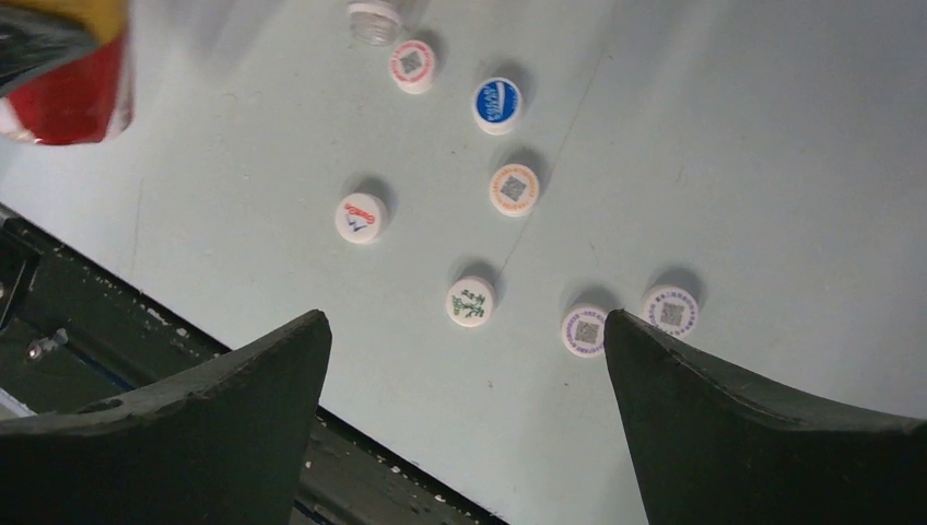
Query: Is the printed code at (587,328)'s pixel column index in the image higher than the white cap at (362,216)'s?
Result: Yes.
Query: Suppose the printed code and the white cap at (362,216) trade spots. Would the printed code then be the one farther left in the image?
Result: Yes.
